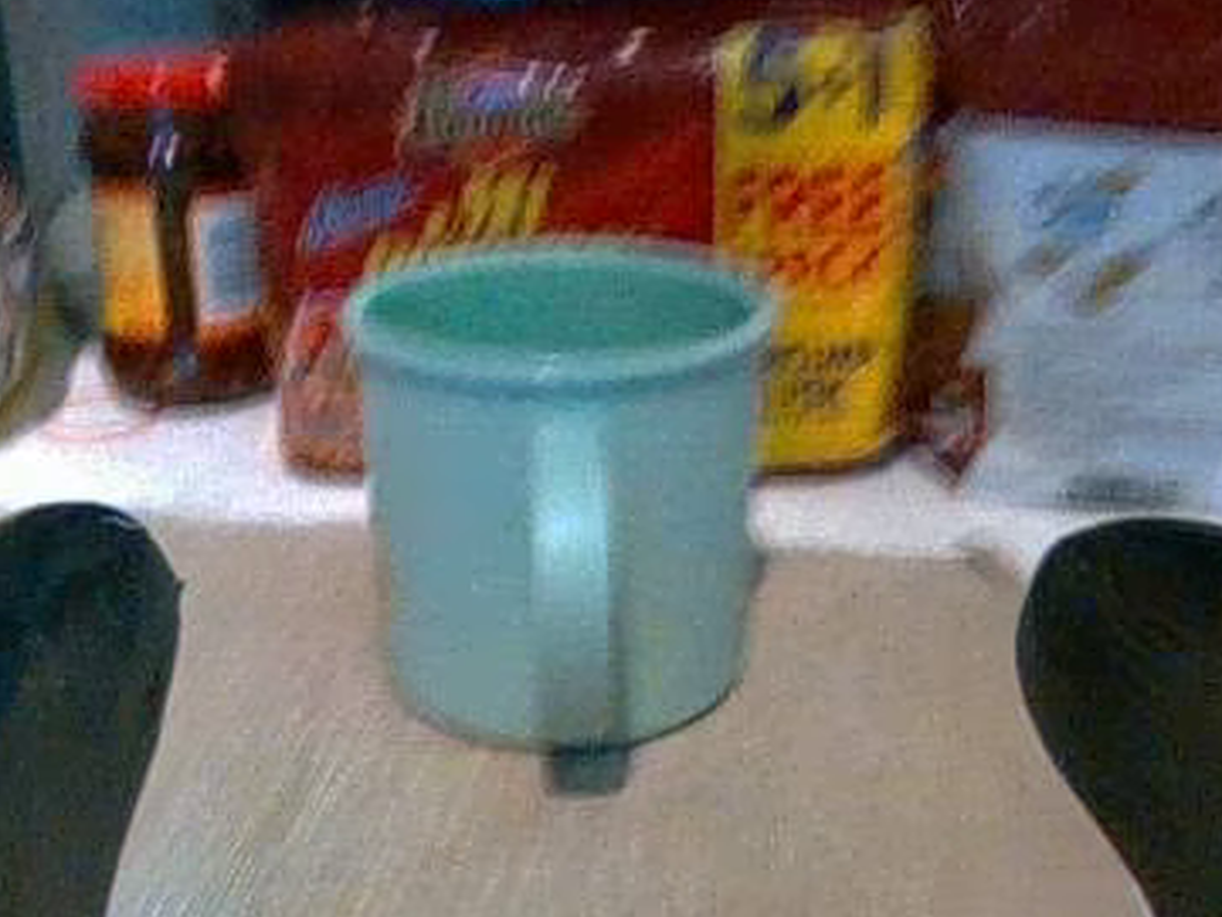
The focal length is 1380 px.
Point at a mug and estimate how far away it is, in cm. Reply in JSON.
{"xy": [551, 494], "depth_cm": 23.8}
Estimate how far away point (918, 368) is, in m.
0.372
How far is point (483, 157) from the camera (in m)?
0.352
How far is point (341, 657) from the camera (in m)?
0.299
